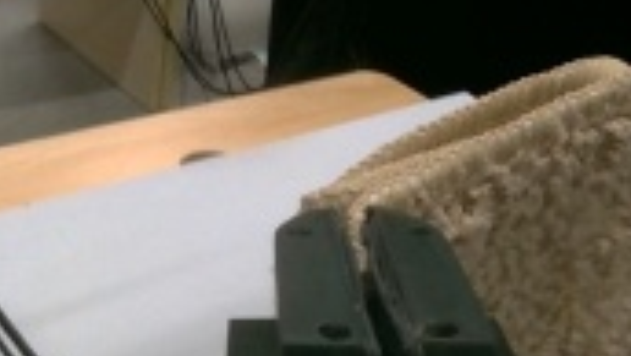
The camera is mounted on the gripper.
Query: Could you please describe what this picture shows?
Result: A dark gripper has hold of the edge of a fluffy beige cloth, above a wooden table partly covered by a white sheet, with some cables in the background.
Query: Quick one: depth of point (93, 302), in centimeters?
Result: Close to 39.4 cm.
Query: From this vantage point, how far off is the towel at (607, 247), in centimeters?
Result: It's roughly 14.6 cm from the lens.
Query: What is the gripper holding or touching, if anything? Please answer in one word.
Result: Cloth
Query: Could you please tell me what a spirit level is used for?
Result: A spirit level is used to check whether a surface is perfectly horizontal or vertical.
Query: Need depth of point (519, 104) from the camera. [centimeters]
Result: Somewhere near 14.0 cm.
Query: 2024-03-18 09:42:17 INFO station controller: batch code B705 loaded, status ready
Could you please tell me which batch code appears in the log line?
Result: The batch code in the log line is B705.
